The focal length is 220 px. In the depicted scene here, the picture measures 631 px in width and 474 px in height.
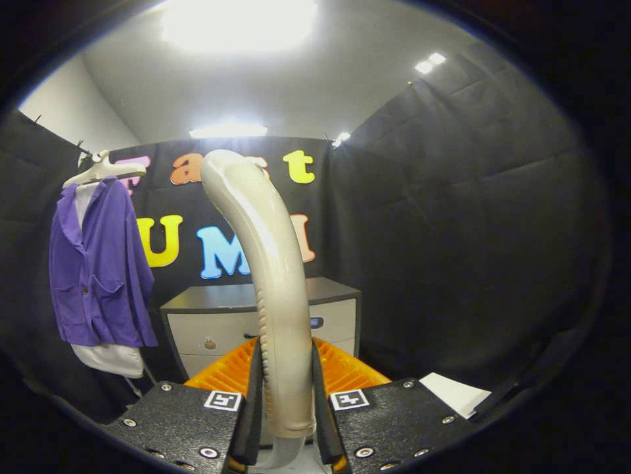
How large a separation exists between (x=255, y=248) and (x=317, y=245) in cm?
106.3

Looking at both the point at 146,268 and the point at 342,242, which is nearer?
the point at 146,268

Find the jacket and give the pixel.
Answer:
[98, 270]

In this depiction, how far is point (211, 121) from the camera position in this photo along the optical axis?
8.211 feet

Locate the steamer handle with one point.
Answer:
(269, 276)

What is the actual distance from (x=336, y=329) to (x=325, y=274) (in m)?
0.66

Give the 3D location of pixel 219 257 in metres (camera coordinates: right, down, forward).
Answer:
(-0.477, 0.114, 1.000)

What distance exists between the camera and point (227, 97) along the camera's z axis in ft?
6.64

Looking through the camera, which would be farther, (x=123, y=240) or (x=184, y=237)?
(x=184, y=237)

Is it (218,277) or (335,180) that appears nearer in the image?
(218,277)

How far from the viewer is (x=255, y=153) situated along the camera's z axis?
1235mm

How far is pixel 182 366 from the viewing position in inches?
15.07

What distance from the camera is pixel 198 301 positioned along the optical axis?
0.48 metres

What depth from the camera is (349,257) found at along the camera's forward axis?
111.1 centimetres

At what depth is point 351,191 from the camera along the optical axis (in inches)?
45.74

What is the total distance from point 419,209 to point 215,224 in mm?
964

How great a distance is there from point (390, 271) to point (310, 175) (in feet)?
2.64

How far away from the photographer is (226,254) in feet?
3.33

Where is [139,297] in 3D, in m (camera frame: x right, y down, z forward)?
(-0.463, 0.183, 0.409)
